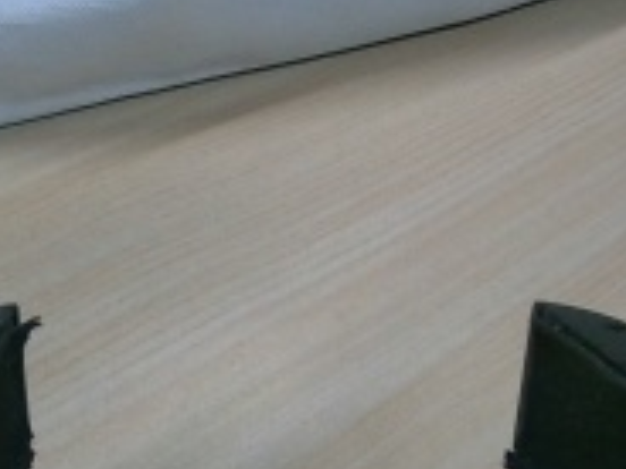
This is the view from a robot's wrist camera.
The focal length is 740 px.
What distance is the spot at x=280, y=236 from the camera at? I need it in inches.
About 6.7 in.

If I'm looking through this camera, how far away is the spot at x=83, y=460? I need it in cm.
About 12.6 cm.

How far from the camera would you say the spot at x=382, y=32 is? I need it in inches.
About 8.5 in.

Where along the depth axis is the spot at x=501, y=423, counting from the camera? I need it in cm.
About 15.4 cm.

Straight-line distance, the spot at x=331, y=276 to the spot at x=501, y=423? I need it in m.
About 0.047 m.

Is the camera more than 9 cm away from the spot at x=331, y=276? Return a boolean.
True

